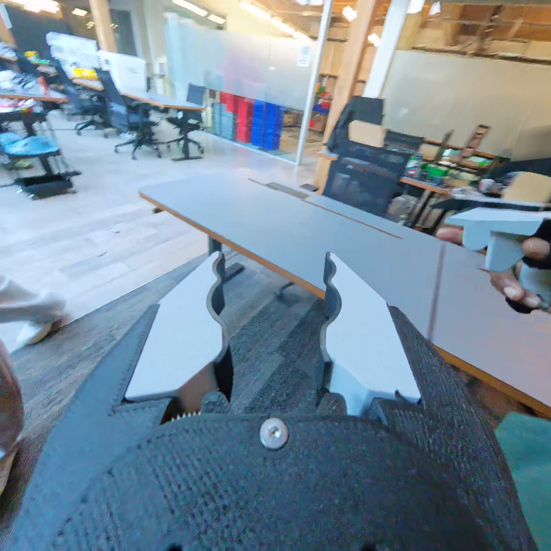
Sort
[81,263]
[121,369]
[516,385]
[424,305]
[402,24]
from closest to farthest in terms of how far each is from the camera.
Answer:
[121,369] < [516,385] < [424,305] < [81,263] < [402,24]

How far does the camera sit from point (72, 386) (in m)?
1.035

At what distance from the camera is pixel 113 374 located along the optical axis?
0.216ft

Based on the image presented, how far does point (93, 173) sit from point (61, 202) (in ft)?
2.819

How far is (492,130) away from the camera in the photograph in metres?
3.138

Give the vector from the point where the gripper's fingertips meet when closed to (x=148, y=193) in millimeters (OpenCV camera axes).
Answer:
(-557, -345, 859)

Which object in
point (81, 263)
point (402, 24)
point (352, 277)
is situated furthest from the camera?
point (402, 24)

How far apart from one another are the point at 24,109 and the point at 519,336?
11.080 ft

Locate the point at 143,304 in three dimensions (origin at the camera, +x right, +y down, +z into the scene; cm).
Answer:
(-82.3, 18.2, 144.7)

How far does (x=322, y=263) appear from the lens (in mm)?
796

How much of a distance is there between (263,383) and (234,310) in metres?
0.521

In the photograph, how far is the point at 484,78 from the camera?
117.09 inches

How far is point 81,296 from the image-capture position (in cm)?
142.2

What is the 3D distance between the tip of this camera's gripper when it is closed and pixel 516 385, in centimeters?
73.8

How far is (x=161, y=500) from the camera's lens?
41 millimetres

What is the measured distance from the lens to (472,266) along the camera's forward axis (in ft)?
3.187

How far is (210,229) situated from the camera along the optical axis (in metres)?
0.860

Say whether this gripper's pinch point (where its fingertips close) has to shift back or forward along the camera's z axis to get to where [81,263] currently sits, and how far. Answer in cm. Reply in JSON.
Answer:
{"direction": "forward", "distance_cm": 148.3}

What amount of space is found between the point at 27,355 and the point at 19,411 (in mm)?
568

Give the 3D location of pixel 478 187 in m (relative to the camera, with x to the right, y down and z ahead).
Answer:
(2.034, -0.882, 2.319)

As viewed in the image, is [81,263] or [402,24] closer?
[81,263]

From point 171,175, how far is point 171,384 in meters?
3.737

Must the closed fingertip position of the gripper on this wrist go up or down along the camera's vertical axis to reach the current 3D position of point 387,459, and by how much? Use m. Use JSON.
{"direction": "down", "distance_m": 0.051}

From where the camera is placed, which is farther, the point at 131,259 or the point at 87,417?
the point at 131,259

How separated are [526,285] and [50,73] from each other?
272.38 inches

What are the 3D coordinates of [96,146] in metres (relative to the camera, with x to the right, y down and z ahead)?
(-2.852, -2.056, 3.684)
